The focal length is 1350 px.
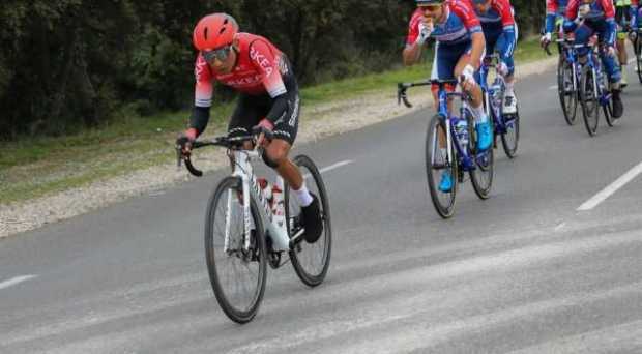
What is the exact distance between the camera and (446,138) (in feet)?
35.4

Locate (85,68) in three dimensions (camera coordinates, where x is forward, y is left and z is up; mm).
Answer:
(34125, 5945, 2731)

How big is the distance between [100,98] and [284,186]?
1171 inches

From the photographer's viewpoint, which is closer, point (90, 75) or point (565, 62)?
point (565, 62)

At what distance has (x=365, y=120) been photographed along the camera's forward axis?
72.7ft

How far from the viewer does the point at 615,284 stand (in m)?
7.87

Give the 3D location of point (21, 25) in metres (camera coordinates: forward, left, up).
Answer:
(21.95, 4.87, 2.46)

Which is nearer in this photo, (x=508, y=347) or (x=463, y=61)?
(x=508, y=347)

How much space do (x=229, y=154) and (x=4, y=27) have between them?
13.6m

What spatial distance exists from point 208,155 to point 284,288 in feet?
33.5

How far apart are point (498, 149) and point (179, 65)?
28.3 metres

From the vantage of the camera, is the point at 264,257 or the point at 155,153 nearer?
the point at 264,257

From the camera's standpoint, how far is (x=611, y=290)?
7.70 m

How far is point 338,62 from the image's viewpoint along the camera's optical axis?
1967 inches

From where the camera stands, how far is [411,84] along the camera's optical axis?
10344mm

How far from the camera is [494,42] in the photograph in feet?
46.5

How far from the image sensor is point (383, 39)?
55.0 m

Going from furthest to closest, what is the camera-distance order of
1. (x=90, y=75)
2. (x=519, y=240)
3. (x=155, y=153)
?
(x=90, y=75)
(x=155, y=153)
(x=519, y=240)

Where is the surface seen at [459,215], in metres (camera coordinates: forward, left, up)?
(11.12, -1.14, -0.32)

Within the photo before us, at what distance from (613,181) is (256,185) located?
5.15 meters

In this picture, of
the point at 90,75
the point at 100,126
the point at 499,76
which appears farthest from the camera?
the point at 90,75

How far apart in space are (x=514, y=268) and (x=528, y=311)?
4.18 ft

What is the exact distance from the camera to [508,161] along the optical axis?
14.3 meters
